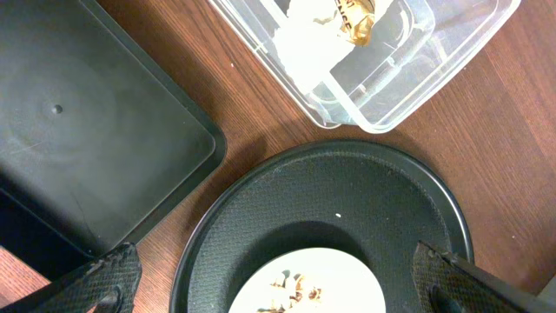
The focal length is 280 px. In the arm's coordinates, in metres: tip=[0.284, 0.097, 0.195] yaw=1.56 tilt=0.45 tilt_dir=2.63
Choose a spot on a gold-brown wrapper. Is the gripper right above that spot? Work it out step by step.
Gold-brown wrapper: pixel (360, 25)
Where the gripper would land: (232, 177)
Offset right in the image ≈ 0.116 m
Offset up in the image ≈ 0.149 m
Image right, in the arm's axes = (cos(yaw), sin(yaw)) = (cos(1.56), sin(1.56)) = (0.011, 1.000)
Image up, in the arm's axes = (-sin(yaw), cos(yaw)) = (-1.000, 0.011)
Move = offset right · image right + offset up · image up = 0.116 · (0.011, 1.000) + 0.149 · (-1.000, 0.011) = (-0.148, 0.118) m
Goal = tip + move = (0.284, 0.097) + (-0.148, 0.118) = (0.136, 0.215) m
Length of the move = √((-0.148)² + 0.118²) = 0.189 m
Lined up (within 0.02 m)? 0.189 ≥ 0.02, so no
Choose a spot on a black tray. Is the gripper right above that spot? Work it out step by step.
Black tray: pixel (344, 196)
Where the gripper would land: (232, 177)
Offset right in the image ≈ 0.127 m
Offset up in the image ≈ -0.024 m
Image right, in the arm's axes = (cos(yaw), sin(yaw)) = (cos(1.56), sin(1.56)) = (0.011, 1.000)
Image up, in the arm's axes = (-sin(yaw), cos(yaw)) = (-1.000, 0.011)
Move = offset right · image right + offset up · image up = 0.127 · (0.011, 1.000) + (-0.024) · (-1.000, 0.011) = (0.025, 0.127) m
Goal = tip + move = (0.284, 0.097) + (0.025, 0.127) = (0.309, 0.224) m
Length of the move = √(0.025² + 0.127²) = 0.129 m
Lined up (within 0.02 m)? 0.129 ≥ 0.02, so no
